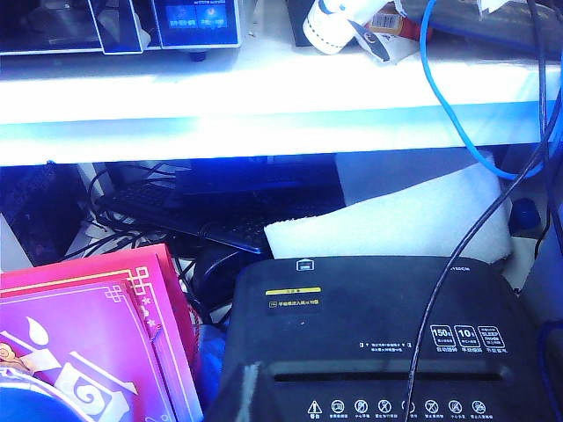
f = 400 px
Ignoring sideways offset, the black shredder seen at (x=370, y=343) is ahead of the fingertips along the tool axis by 22.4cm.
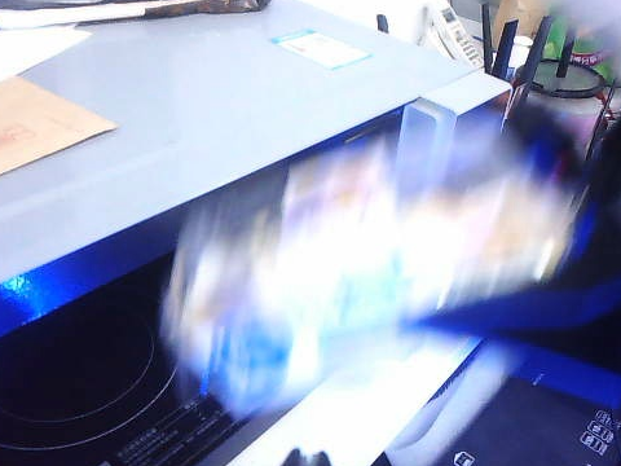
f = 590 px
Ignoring sideways offset, the tan envelope seen at (x=5, y=131) is ahead of the fingertips along the tool axis by 20.1cm.
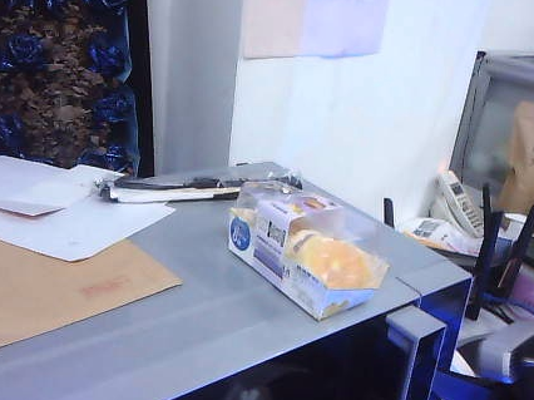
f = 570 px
Ignoring sideways offset, the brown envelope seen at (x=19, y=286) is ahead of the fingertips along the tool axis by 24.8cm.
